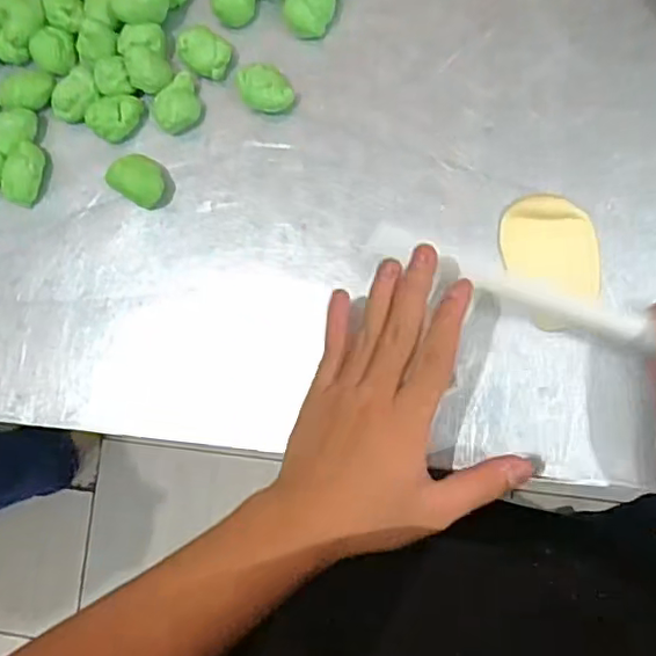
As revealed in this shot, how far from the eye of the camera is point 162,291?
43.6 cm

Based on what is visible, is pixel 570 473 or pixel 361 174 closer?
pixel 570 473

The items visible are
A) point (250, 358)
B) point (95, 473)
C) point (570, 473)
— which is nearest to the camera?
point (570, 473)

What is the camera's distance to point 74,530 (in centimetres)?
133.6

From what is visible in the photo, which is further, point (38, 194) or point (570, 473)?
point (38, 194)

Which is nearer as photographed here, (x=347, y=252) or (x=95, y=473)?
(x=347, y=252)

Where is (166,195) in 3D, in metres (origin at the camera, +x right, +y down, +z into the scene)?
(-0.107, -0.088, 0.441)

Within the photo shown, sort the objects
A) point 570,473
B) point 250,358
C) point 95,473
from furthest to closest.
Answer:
point 95,473 → point 250,358 → point 570,473

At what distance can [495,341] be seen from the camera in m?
0.396

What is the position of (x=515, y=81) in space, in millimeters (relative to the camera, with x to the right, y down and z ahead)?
(117, -154, 416)

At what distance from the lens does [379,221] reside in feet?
1.358

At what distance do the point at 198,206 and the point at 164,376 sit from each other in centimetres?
11.3

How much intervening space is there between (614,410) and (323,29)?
0.298 meters

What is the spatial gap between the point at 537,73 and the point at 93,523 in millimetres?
1222

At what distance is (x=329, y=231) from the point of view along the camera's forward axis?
421 millimetres

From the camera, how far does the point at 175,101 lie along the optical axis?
42.8 cm

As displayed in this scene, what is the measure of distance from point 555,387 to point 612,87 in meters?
0.187

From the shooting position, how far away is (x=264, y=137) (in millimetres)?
436

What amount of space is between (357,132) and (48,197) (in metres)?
0.215

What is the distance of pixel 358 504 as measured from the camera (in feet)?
1.124

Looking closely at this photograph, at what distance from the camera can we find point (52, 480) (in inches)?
50.42

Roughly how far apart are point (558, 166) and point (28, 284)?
0.351 m

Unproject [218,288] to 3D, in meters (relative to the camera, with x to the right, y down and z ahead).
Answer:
(-0.071, -0.026, 0.430)
